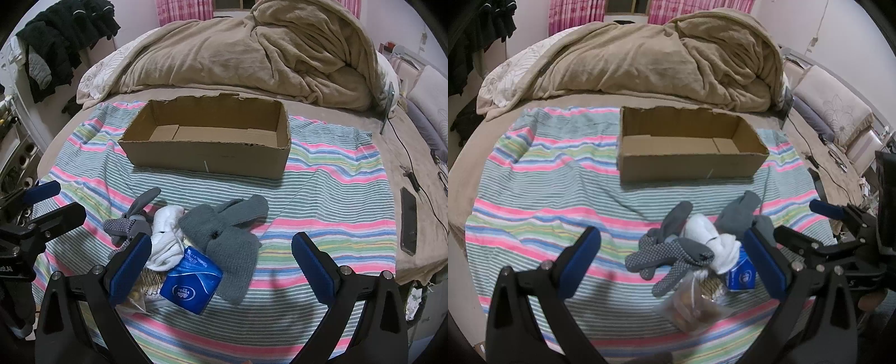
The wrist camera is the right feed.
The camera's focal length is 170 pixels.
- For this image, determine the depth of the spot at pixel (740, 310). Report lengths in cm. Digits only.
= 18.8
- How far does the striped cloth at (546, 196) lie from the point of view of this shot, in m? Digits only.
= 0.214
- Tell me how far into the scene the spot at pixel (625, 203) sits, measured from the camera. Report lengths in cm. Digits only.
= 23.8
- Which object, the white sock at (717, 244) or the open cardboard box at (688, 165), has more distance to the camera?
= open cardboard box
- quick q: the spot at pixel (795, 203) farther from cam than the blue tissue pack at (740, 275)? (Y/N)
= Y
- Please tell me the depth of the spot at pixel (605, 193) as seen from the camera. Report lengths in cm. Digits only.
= 23.6
